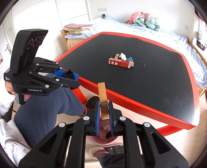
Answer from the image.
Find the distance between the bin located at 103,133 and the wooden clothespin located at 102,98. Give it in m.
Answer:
It comes to 0.524m.
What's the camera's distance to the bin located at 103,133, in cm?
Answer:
Roughly 51.4cm from the viewpoint.
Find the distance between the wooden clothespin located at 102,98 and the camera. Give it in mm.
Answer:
I'd say 123mm.
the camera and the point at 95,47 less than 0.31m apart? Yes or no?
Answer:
no
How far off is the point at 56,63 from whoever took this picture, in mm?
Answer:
That's 173mm.
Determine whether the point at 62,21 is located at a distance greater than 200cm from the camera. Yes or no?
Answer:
no
